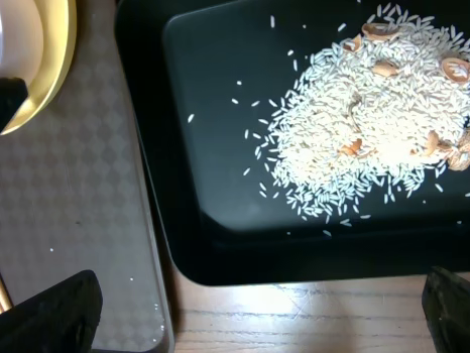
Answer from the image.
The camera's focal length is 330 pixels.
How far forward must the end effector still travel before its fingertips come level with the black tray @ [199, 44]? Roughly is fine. 16 centimeters
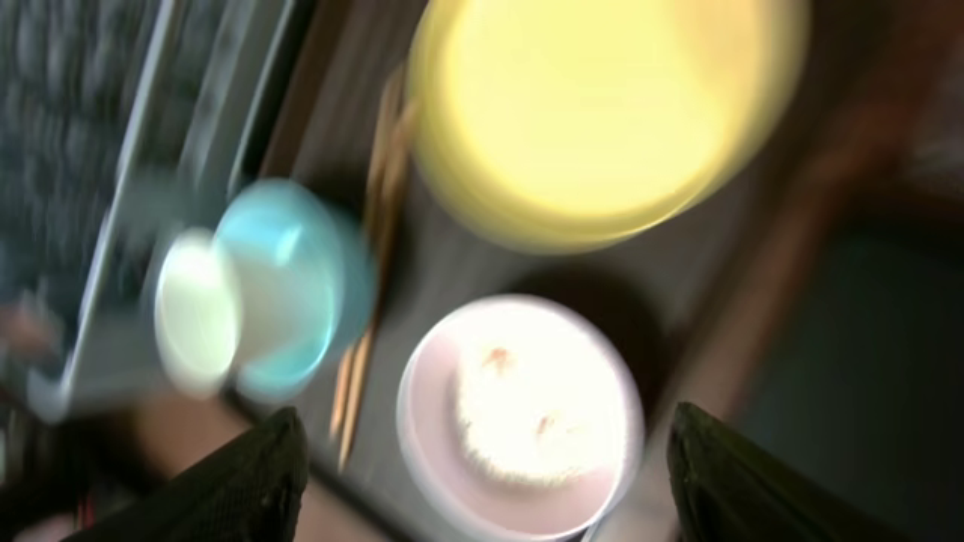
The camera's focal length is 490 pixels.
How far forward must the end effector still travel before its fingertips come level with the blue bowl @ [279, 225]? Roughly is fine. 21 centimeters
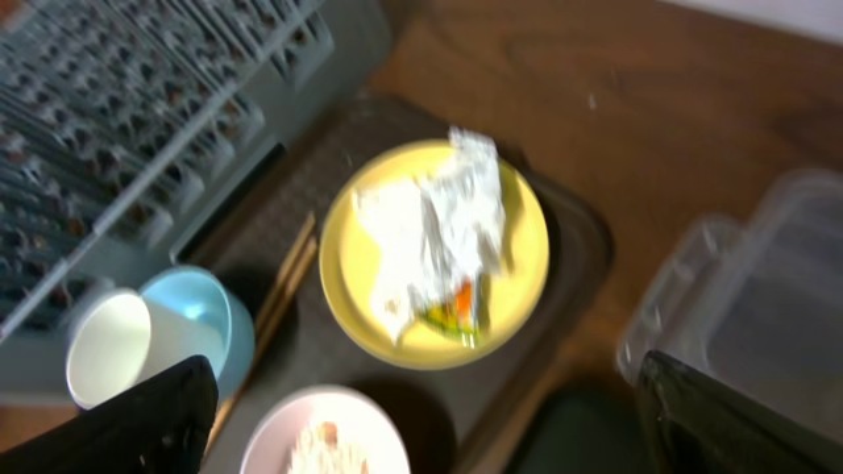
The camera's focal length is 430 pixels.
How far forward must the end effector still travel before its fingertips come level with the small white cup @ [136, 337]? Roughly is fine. 16 centimeters
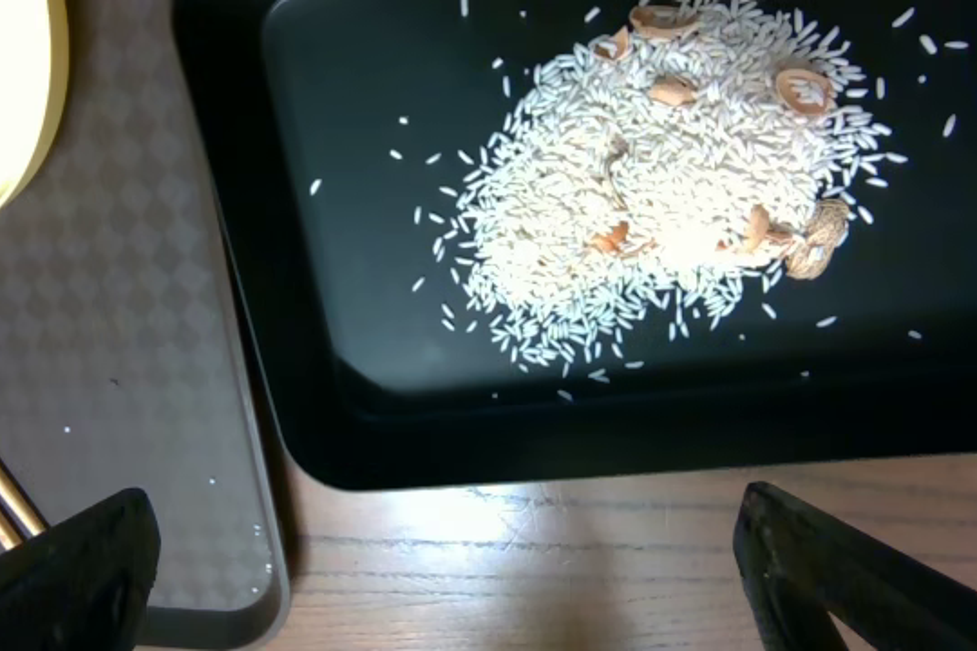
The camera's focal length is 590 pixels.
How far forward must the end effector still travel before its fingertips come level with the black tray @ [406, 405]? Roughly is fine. 14 centimeters
